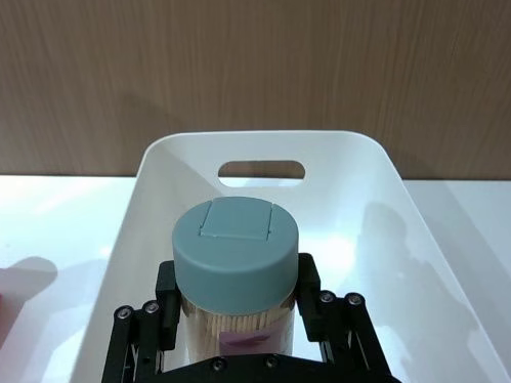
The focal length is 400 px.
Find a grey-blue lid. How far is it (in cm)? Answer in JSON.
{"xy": [235, 243], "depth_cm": 13.8}
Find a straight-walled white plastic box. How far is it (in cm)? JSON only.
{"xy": [367, 237], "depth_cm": 34.4}
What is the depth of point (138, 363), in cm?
12.1
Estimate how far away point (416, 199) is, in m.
0.441
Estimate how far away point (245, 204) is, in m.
0.154
